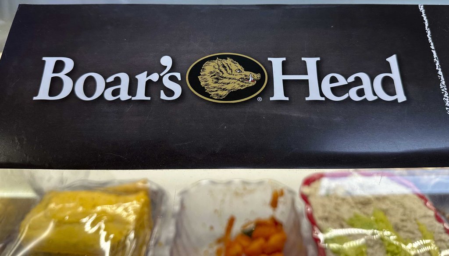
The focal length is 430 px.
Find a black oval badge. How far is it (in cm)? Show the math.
Location: (226, 77)
Opposite edges: (187, 77), (266, 77)
Apparent size = 266 - 187 = 79 px
Physical size ≈ 7.5 cm
Depth = focal length × physical size / apparent size = 430 × 7.5 / 79 = 40.8 cm
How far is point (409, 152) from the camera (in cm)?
37.8
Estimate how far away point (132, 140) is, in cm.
38.4
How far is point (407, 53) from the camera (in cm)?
42.9
